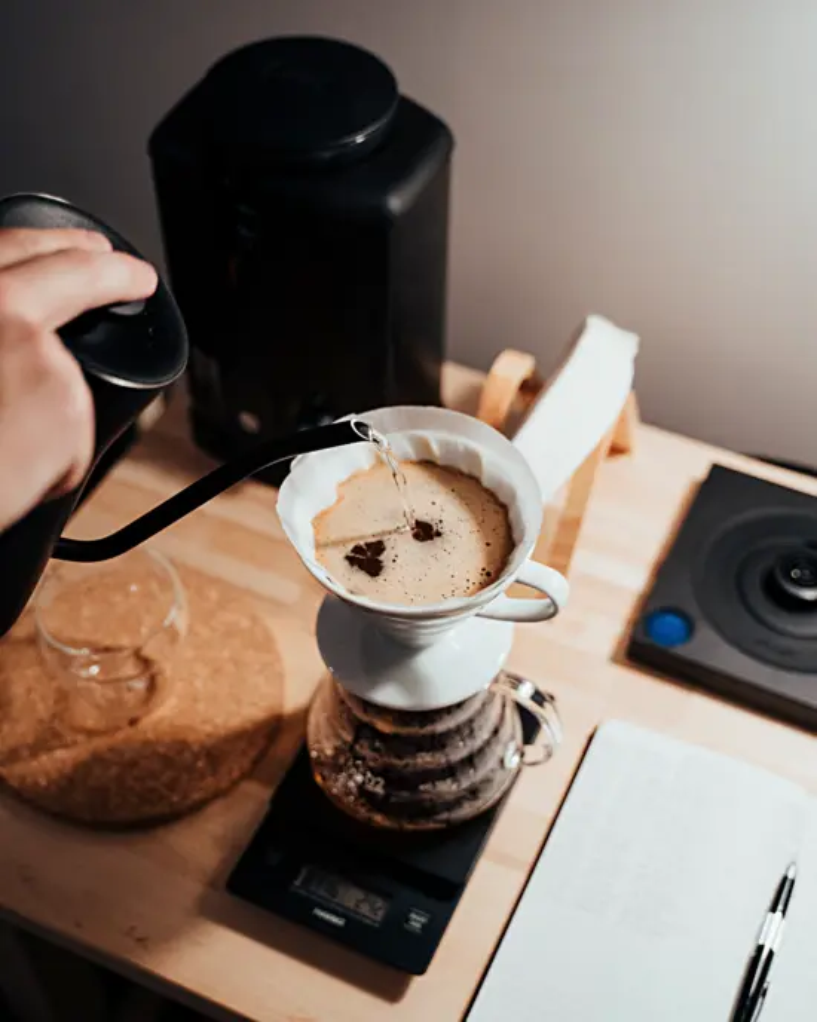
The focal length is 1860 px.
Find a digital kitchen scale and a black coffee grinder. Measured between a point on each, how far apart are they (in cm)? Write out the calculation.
Digital kitchen scale: at (358, 871), depth ≈ 92.5 cm
Black coffee grinder: at (302, 238), depth ≈ 97.1 cm
Gap in the image plane ≈ 32.3 cm
Depth gap = 97.1 − 92.5 = 4.6 cm
Total distance = √(gap in the image plane² + depth gap²) = √(32.3² + 4.6²) = 32.6 cm
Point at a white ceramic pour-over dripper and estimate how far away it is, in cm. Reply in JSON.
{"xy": [444, 627], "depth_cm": 84.3}
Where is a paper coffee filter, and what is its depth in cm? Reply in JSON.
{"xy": [412, 446], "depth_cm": 88.0}
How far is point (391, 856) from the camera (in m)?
0.925
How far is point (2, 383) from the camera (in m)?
0.699
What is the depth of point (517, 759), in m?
0.945
